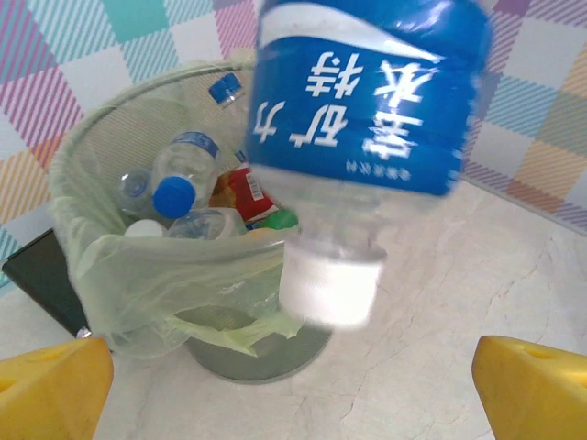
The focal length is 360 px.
The actual distance between the spot at pixel [334, 256] and the bottle at [368, 102] is close to 4.2 cm.
The nearer to the camera, of the bagged bin at [100, 156] and the spot at pixel [341, 236], is the spot at pixel [341, 236].
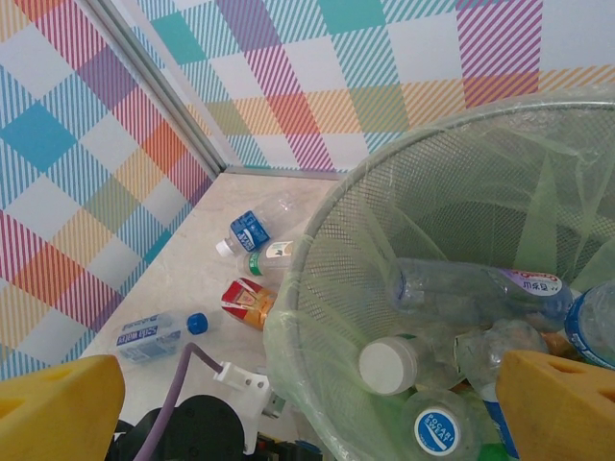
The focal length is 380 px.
The actual distance between the spot at pixel [331, 412] and the spot at pixel [25, 142] is close to 69.8 cm.
The nearer to the camera, of the spot at pixel [312, 136] and the spot at pixel [331, 412], is the spot at pixel [331, 412].
